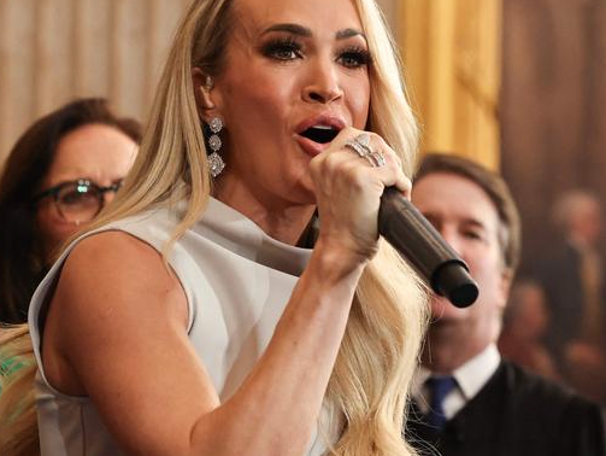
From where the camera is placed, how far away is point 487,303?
6538 mm

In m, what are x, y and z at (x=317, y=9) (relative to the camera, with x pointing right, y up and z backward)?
(0.02, 0.35, -3.85)

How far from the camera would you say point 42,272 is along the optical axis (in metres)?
5.18

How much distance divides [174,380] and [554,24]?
781 centimetres

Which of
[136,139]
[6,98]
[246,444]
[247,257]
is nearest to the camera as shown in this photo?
[246,444]

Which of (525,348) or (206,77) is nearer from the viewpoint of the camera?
(206,77)

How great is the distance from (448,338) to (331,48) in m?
2.81

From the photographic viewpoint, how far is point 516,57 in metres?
10.9

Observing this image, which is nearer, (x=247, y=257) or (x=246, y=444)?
(x=246, y=444)

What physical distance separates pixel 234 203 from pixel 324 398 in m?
0.35

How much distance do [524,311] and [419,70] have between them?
4.08 ft

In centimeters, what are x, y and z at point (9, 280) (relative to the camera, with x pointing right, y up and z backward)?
(-65, -12, -530)

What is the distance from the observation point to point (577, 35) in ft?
35.6

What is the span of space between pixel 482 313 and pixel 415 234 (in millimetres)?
3502

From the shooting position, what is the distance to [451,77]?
1092cm

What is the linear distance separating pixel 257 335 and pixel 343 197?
0.48 m

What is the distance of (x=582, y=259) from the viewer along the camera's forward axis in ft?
34.6

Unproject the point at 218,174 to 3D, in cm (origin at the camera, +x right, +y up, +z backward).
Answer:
(-14, 9, -395)

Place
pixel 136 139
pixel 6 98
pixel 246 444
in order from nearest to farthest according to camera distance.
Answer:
pixel 246 444 → pixel 136 139 → pixel 6 98

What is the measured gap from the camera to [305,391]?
3259 mm

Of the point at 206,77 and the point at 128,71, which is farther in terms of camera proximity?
the point at 128,71

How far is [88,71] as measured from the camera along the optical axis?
33.3ft

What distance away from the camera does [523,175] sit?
10739 mm
